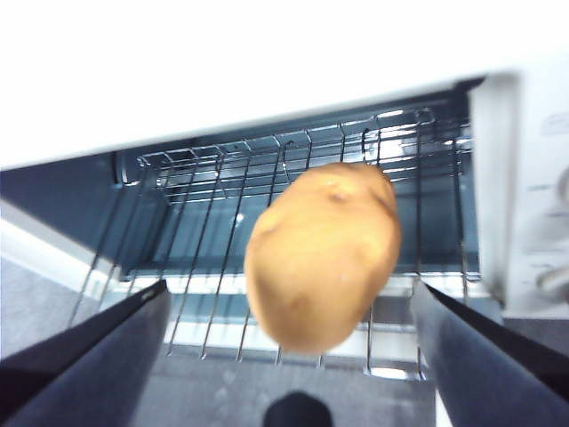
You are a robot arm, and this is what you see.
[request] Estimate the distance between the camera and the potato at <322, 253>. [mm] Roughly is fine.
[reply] 152
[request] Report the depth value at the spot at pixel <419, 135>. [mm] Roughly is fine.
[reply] 298
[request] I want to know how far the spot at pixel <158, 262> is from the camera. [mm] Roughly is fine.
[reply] 332
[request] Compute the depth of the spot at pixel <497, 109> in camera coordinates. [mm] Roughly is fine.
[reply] 100
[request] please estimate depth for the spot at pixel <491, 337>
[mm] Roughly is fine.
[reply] 90
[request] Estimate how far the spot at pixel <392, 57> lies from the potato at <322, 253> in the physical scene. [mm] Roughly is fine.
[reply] 81
